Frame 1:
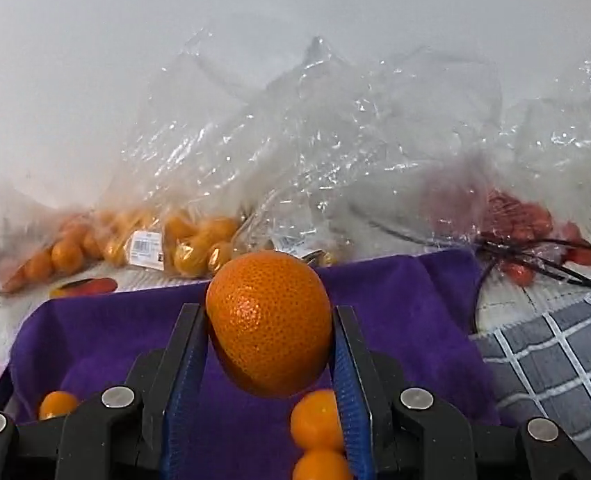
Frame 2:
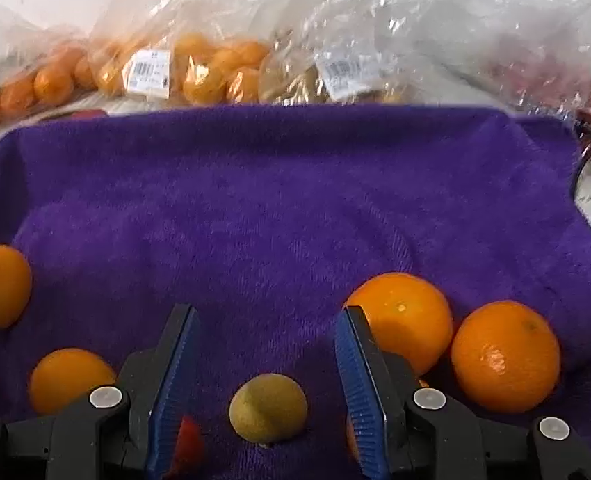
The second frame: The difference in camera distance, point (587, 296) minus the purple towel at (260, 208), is -3.5 in.
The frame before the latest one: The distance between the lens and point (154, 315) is 13.5 in.
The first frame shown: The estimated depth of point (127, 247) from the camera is 17.4 in.
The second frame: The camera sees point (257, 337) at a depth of 6.6 in.
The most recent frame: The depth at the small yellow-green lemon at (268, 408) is 5.1 in.
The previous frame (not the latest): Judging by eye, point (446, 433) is 2.7 in from the camera.
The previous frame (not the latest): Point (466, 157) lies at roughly 11.7 in from the camera.
